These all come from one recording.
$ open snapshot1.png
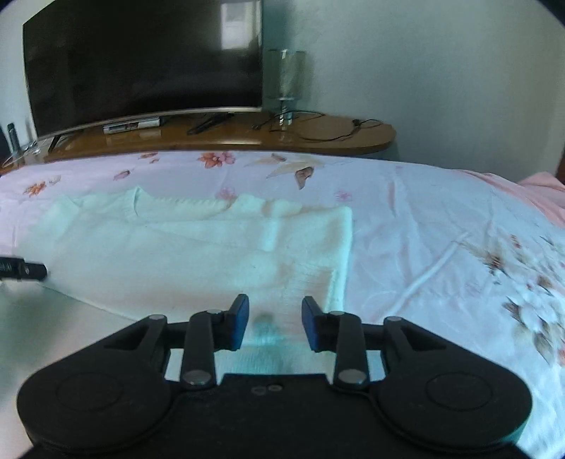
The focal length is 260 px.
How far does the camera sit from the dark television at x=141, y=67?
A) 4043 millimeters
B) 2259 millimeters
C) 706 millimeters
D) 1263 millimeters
C

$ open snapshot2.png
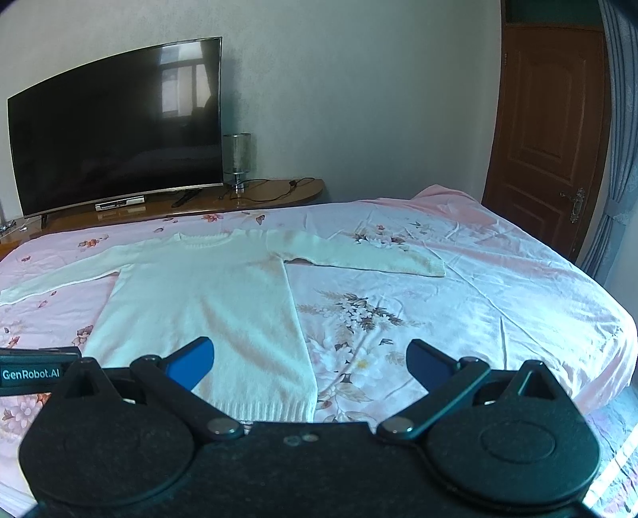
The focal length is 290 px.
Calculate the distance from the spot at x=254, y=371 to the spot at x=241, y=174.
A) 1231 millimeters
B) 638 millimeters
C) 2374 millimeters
A

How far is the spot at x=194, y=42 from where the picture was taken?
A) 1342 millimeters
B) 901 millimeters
B

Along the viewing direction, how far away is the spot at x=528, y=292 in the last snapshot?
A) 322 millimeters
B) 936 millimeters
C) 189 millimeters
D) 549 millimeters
D

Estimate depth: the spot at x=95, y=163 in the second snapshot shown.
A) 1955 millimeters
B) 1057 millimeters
B

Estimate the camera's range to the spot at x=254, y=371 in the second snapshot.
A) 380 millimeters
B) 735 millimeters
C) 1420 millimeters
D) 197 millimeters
A

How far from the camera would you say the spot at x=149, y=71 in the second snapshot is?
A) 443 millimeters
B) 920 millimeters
B

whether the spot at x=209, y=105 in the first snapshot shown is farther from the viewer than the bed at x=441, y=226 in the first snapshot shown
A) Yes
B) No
A

